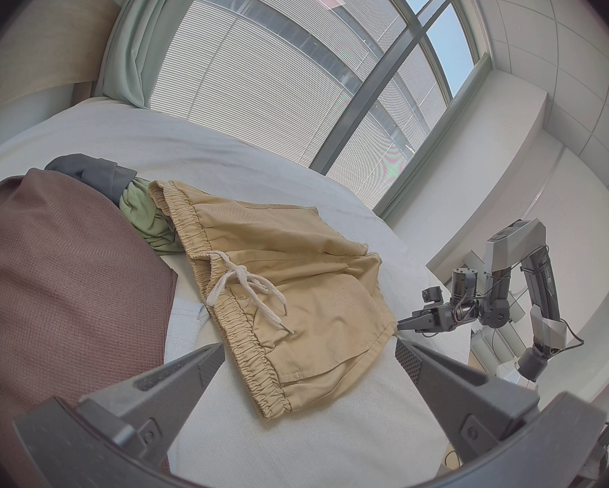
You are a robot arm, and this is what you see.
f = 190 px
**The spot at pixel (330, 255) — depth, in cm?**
37.3

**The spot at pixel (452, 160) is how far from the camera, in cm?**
161.7

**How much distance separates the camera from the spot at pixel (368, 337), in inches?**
10.5

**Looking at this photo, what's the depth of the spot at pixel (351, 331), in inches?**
10.2

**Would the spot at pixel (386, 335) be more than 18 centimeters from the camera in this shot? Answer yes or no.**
Yes

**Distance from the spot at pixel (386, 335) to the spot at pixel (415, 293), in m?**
0.371

